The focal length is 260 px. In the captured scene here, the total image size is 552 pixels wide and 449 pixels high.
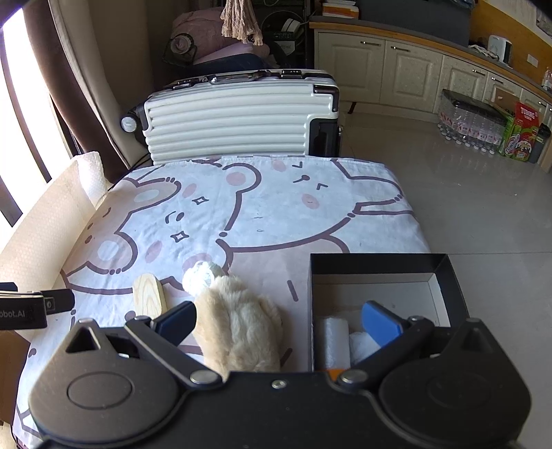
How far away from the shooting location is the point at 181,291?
362mm

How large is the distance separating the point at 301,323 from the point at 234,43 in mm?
846

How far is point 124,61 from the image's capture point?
499mm

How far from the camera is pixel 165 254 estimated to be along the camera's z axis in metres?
0.413

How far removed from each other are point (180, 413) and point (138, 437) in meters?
0.012

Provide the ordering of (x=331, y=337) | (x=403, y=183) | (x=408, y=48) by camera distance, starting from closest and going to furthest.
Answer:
(x=331, y=337), (x=403, y=183), (x=408, y=48)

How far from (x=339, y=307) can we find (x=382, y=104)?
1.319 metres

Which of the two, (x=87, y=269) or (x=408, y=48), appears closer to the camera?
(x=87, y=269)

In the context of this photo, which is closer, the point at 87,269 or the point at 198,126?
the point at 87,269

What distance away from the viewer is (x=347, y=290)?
1.150 ft

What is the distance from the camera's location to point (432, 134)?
1.134m

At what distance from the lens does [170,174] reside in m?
0.576

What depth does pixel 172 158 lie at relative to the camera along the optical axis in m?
0.611

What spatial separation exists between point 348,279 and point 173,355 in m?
0.315

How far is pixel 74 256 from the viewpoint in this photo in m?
0.432

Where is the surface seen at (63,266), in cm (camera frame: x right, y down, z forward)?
(-48.5, 6.1, 41.7)

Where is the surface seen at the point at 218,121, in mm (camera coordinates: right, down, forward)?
(-146, -272, 539)

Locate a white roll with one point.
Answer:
[333, 340]
